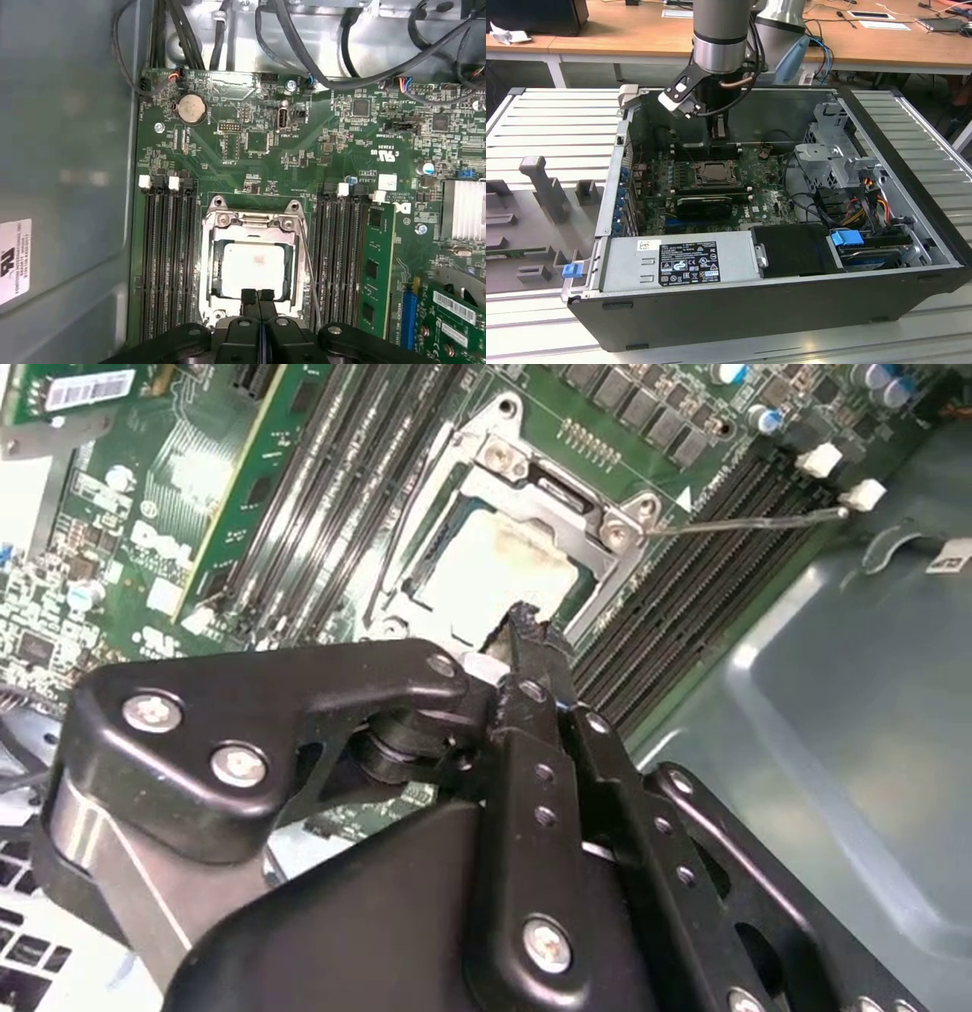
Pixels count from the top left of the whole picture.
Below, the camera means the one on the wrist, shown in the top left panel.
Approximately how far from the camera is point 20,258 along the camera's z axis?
116 millimetres

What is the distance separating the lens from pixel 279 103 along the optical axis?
21.9 cm

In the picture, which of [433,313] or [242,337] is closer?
[242,337]

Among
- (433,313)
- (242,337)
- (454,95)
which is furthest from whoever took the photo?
(454,95)

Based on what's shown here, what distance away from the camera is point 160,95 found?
8.72 inches

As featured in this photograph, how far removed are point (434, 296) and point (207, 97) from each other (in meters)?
0.203

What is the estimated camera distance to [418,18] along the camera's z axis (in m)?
0.230

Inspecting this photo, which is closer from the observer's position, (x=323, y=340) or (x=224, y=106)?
(x=323, y=340)

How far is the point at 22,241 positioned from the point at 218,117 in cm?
14.4

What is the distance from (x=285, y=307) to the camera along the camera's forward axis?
0.701 ft

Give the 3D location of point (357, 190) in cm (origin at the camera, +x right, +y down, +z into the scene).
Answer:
(7.7, 0.4, 20.0)

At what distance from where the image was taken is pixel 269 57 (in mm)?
232

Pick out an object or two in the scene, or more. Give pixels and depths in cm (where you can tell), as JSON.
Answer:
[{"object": "thin wire locking lever", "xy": [310, 257]}, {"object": "silvery cpu cover", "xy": [255, 222], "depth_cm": 21.4}, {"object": "case wall", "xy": [68, 151], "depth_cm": 14.4}]

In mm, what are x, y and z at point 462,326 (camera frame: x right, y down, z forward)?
(122, 78, 165)

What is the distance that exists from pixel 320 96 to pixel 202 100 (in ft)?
0.280

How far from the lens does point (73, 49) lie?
0.142m

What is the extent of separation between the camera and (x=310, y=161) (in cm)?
21.9

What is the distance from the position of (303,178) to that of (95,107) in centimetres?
14.2
